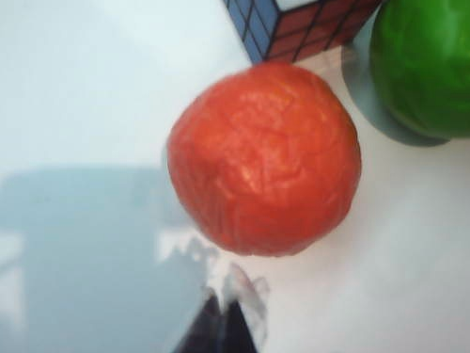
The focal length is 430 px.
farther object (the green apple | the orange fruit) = The green apple.
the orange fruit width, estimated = 0.065 metres.
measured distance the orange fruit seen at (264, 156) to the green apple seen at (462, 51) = 0.086 metres.
